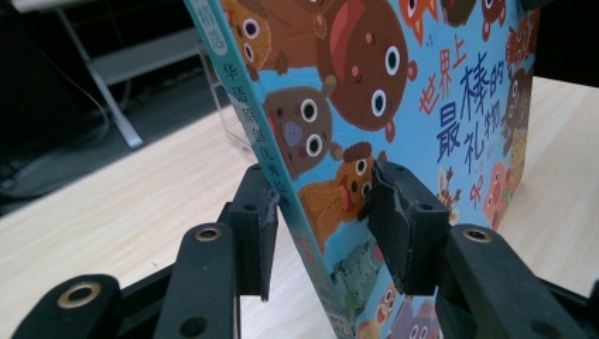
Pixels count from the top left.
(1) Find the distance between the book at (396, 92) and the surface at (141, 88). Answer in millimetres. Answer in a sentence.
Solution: The distance from the book at (396, 92) to the surface at (141, 88) is 2544 mm.
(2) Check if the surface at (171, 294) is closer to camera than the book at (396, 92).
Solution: yes
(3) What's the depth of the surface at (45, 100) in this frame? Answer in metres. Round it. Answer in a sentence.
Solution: In camera coordinates, the surface at (45, 100) has a depth of 1.49 m.
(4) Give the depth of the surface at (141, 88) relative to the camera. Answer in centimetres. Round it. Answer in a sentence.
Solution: The surface at (141, 88) is at a depth of 227 cm.
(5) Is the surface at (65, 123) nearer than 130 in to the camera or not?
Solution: yes
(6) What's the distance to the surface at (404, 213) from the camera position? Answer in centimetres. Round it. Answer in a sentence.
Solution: The camera is separated from the surface at (404, 213) by 8 cm.
